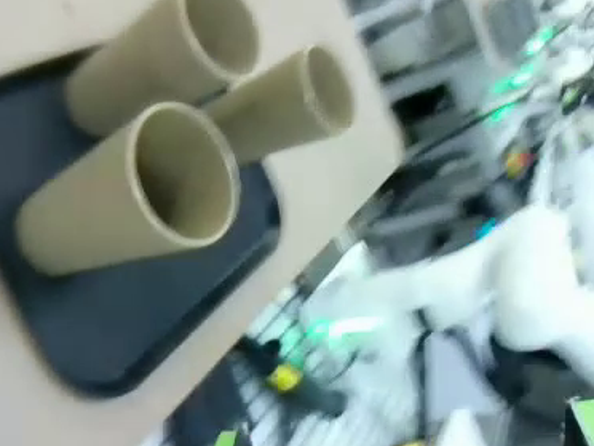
| camera-to-cups at (166, 189) distance | 40.3 centimetres |
| the spot at pixel (187, 328) vs the spot at pixel (390, 254) farther | The spot at pixel (390, 254) |
| the spot at pixel (95, 318)/the spot at pixel (277, 424) farther from lens | The spot at pixel (277, 424) |
| greater camera distance (the spot at pixel (483, 181), the spot at pixel (10, 27)) | The spot at pixel (483, 181) |
| estimated depth of the spot at pixel (452, 438) | 111.6 centimetres |
